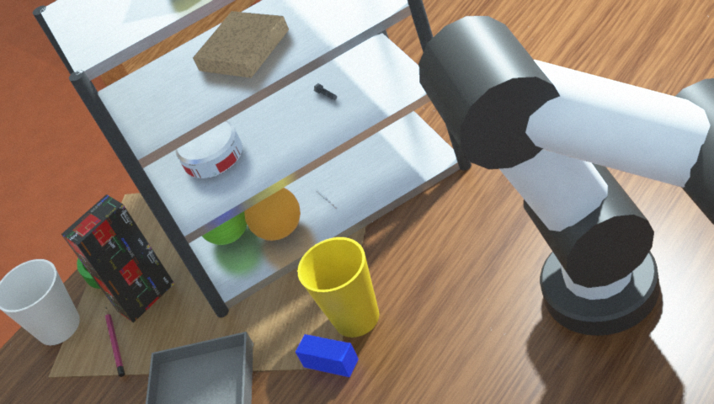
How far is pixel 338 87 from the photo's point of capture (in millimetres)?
1438

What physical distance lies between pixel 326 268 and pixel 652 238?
40.5 cm

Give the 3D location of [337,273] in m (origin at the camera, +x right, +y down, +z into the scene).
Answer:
(-0.025, 0.092, 1.332)

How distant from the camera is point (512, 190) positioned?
142.4 cm

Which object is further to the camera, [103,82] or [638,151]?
[103,82]

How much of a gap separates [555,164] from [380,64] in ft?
1.49

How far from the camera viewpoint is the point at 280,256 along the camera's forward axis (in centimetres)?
144.3

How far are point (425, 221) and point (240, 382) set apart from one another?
0.33 m

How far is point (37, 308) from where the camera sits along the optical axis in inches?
55.27

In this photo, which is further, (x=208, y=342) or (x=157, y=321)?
(x=157, y=321)

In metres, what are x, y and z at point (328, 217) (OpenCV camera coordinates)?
(-0.040, 0.022, 1.468)

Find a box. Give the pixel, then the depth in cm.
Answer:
[241,44], 128.9 cm

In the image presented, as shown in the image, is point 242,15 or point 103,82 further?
point 103,82

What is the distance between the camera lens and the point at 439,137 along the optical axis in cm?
151.6

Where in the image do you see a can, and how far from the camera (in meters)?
[211, 151], 1.364 meters

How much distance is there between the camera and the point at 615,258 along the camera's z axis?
3.759 feet

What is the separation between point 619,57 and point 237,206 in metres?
0.62

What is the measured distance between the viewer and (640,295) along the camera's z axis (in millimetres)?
1204

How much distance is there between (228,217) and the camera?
1.34 metres
